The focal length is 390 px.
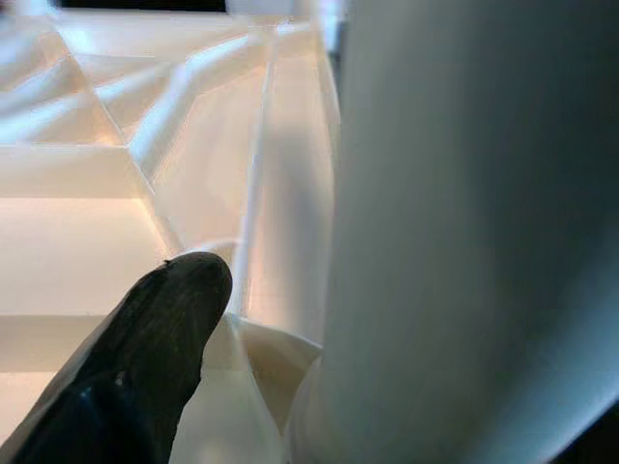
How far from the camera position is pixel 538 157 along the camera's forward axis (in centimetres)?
7.4

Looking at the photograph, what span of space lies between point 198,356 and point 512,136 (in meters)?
0.08

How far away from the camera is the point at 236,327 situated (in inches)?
4.05

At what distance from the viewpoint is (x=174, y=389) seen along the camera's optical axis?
0.07 meters

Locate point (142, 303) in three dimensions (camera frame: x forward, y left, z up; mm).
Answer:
(68, 29, -13)

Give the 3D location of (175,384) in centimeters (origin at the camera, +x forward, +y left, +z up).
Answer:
(6.8, 2.4, -2.8)

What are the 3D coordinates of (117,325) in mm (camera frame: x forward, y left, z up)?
(62, 31, -16)

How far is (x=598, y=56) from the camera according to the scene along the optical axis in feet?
0.23

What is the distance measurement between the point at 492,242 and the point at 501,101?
0.03 metres

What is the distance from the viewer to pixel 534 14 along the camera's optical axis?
0.08m

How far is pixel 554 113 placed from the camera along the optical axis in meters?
0.07

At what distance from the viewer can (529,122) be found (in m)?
0.08

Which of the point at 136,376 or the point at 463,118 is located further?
the point at 463,118

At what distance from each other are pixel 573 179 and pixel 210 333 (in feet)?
0.27

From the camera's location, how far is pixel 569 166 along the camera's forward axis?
71mm

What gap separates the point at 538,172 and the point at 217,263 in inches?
2.96

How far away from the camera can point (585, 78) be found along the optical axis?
2.77 inches

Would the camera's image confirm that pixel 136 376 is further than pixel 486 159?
No

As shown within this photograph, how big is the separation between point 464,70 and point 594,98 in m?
0.03
